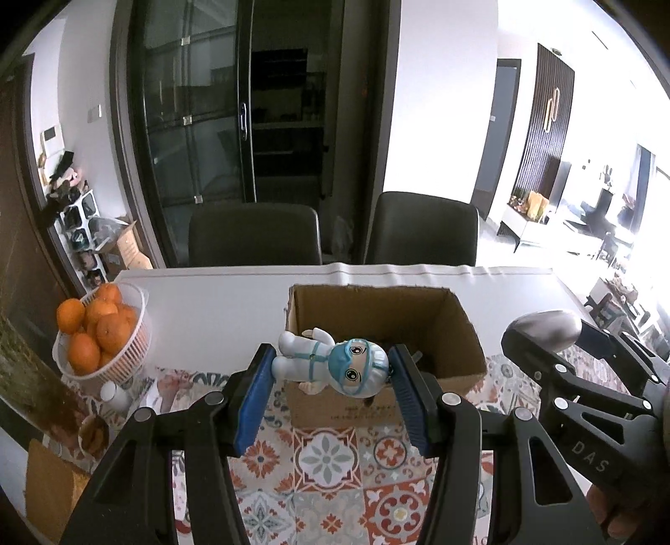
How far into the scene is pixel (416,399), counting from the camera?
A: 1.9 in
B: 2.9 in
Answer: B: 2.9 in
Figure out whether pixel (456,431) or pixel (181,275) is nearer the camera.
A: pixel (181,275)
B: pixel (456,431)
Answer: B: pixel (456,431)
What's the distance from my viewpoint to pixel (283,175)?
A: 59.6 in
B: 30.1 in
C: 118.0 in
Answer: C: 118.0 in
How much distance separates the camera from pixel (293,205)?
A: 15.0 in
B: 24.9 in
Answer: B: 24.9 in
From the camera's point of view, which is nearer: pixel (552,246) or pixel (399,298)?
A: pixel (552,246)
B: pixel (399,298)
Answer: B: pixel (399,298)
